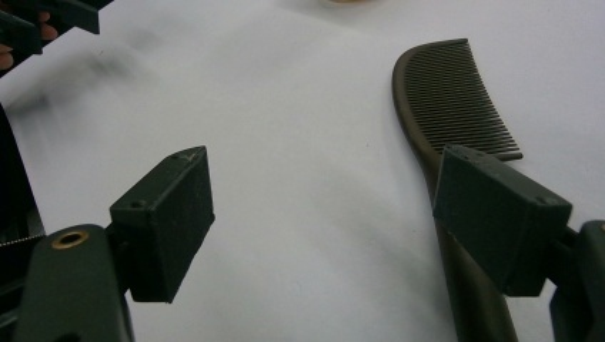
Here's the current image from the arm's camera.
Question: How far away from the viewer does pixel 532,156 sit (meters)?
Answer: 0.148 m

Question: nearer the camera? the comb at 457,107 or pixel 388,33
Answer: The comb at 457,107

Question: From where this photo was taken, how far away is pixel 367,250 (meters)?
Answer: 0.148 m

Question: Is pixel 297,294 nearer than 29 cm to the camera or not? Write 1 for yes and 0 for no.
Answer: 1

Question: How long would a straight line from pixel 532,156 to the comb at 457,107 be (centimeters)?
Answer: 4.6 cm

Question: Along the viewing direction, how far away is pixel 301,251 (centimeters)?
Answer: 15.8 cm

